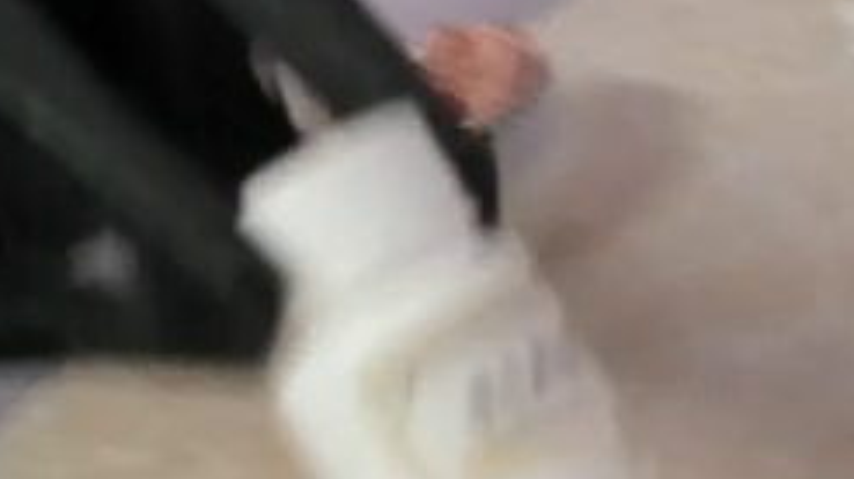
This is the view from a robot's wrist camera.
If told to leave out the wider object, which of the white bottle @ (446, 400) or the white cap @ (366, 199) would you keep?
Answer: the white cap
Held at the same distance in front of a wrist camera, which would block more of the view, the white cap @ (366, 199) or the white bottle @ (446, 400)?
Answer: the white bottle
